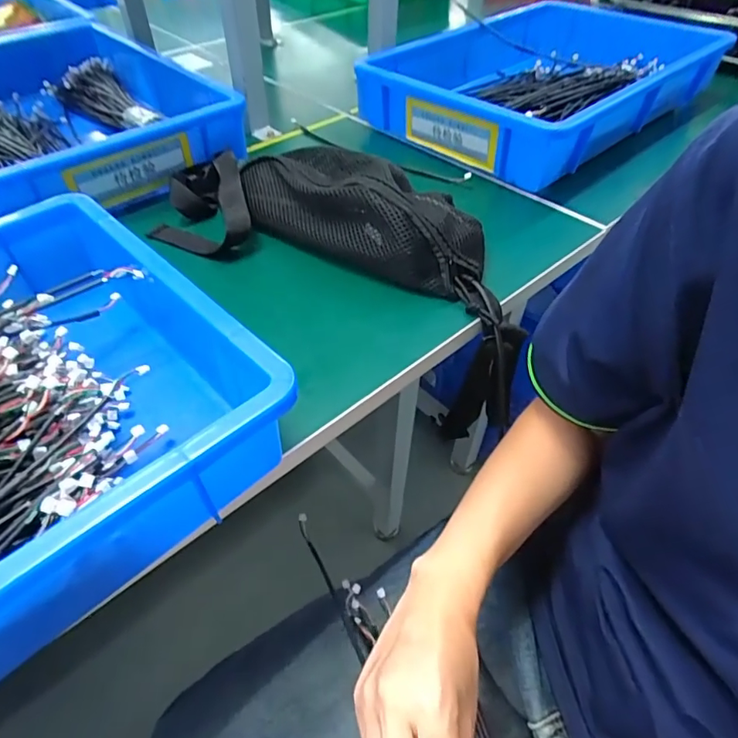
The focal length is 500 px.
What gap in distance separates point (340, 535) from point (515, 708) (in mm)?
653

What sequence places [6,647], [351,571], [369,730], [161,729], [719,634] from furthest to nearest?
[351,571]
[161,729]
[719,634]
[369,730]
[6,647]

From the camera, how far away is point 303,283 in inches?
17.95

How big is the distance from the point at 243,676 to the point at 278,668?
3.5 centimetres

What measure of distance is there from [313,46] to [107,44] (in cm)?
43.2

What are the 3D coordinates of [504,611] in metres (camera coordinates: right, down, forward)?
(0.107, 0.193, 0.402)

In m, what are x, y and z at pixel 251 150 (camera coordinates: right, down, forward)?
(-0.151, -0.281, 0.627)

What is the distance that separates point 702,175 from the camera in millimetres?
228

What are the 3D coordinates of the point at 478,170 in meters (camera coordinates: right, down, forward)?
(0.122, -0.222, 0.555)

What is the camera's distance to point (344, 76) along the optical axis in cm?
73.9

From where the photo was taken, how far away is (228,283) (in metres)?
0.451

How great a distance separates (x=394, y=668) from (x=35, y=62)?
3.275 feet

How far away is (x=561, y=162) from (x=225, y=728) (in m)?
0.599

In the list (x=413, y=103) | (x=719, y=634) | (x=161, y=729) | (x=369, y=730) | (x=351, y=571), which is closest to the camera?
(x=369, y=730)

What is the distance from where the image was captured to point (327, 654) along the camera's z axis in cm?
41.7

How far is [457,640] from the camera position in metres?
0.279

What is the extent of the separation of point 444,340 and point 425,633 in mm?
203

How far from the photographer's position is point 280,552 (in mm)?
1045

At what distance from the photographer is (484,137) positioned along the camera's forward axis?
52.9 cm

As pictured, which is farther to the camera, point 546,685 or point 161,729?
point 161,729

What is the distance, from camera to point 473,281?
0.415 metres

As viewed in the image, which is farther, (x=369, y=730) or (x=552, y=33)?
(x=552, y=33)

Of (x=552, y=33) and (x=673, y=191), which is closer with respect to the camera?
(x=673, y=191)
